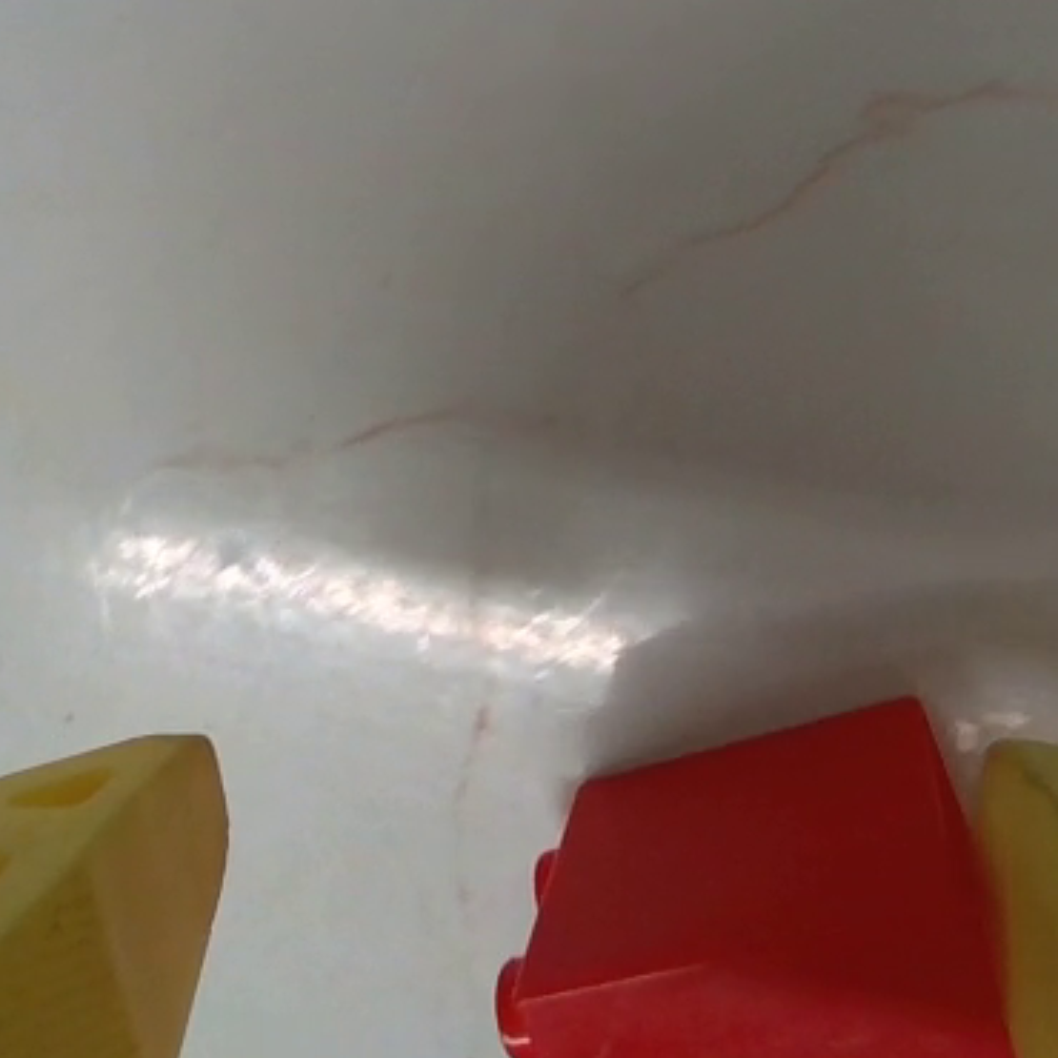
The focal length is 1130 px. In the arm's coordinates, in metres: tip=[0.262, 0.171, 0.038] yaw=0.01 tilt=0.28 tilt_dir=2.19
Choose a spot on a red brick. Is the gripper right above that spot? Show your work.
Red brick: pixel (776, 907)
Going straight down, the gripper lands at: (638, 656)
Offset right in the image ≈ 0.015 m
Offset up in the image ≈ -0.011 m
Image right, in the arm's axes = (cos(yaw), sin(yaw)) = (cos(0.01), sin(0.01)) = (1.000, 0.010)
Image up, in the arm's axes = (-sin(yaw), cos(yaw)) = (-0.010, 1.000)
Move = offset right × image right + offset up × image up = 0.015 × (1.000, 0.010) + (-0.011) × (-0.010, 1.000) = (0.015, -0.011) m
Target = tip + move = (0.262, 0.171) + (0.015, -0.011) = (0.277, 0.160) m
Distance to move = √(0.015² + (-0.011)²) = 0.019 m
Lined up (within 0.02 m)? 0.019 < 0.02, so yes
